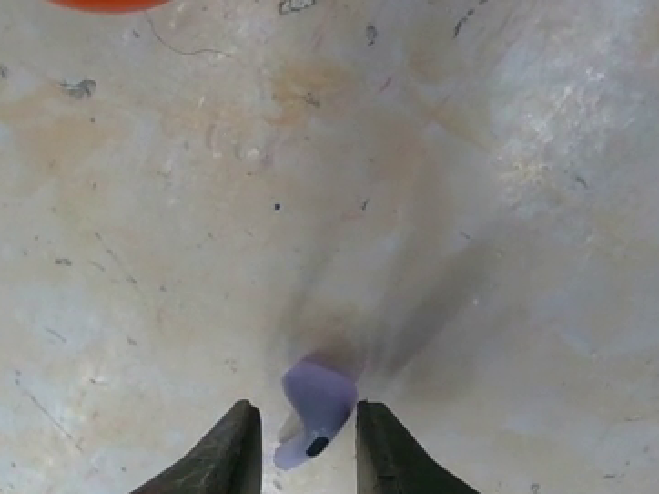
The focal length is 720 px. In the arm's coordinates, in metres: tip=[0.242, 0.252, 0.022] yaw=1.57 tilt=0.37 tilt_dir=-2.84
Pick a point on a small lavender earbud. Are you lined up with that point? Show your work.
Small lavender earbud: at (323, 396)
Spot straight below the gripper: (314, 402)
Gap right in the image ~ 0.002 m
Gap up in the image ~ 0.001 m
Image right, in the arm's axes = (cos(yaw), sin(yaw)) = (cos(1.57), sin(1.57)) = (0.001, 1.000)
Image up, in the arm's axes = (-sin(yaw), cos(yaw)) = (-1.000, 0.001)
Move = gap right * image right + gap up * image up = 0.002 * (0.001, 1.000) + 0.001 * (-1.000, 0.001) = (-0.001, 0.002) m
Goal = tip + move = (0.242, 0.252) + (-0.001, 0.002) = (0.241, 0.254) m
Length of the move = sqrt((-0.001)**2 + 0.002**2) = 0.002 m
Lined up (within 0.02 m)? 0.002 < 0.02, so yes
